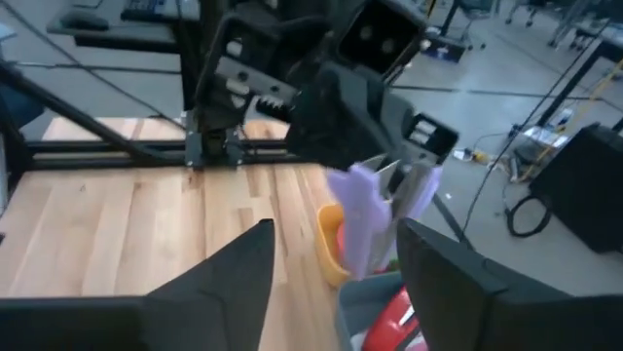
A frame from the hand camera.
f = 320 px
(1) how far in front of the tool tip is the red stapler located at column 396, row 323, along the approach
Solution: 258 millimetres
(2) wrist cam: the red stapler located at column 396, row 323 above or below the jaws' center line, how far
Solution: down 302 millimetres
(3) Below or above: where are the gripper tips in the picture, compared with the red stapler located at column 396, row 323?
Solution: above
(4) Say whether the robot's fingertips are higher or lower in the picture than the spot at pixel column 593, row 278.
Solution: higher
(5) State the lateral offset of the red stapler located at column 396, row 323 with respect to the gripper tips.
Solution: right 117 millimetres
